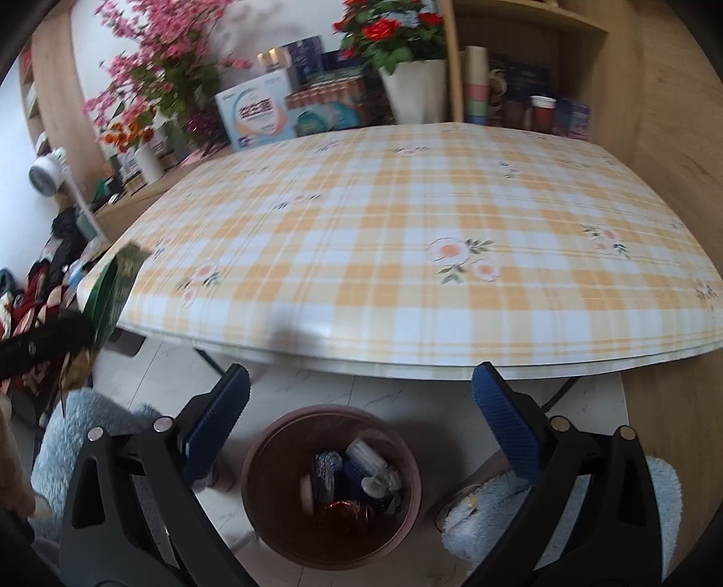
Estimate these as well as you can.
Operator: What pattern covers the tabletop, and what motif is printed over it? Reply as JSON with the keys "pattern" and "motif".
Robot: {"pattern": "plaid", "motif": "flowers"}
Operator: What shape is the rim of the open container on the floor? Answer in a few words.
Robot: Round, like a circle
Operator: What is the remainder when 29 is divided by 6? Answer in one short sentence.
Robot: The remainder is 5.
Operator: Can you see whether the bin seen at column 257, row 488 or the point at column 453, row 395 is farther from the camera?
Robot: point at column 453, row 395
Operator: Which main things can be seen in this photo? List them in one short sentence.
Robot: There is a table with a cloth, a bin holding rubbish, pink and red flowers, some boxes, wooden shelves and a pair of black and blue gripper fingers.
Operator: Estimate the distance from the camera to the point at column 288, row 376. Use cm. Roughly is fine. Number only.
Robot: 73
